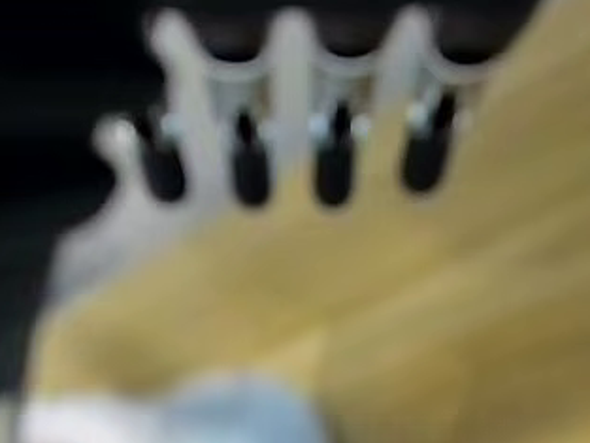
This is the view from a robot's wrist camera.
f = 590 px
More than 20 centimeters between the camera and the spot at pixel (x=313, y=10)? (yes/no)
no
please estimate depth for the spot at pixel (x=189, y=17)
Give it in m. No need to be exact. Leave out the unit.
0.08
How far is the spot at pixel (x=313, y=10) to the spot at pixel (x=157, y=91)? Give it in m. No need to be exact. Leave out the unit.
0.03
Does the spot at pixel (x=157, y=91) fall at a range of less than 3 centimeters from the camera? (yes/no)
no
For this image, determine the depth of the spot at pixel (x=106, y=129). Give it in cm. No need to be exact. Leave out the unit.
7
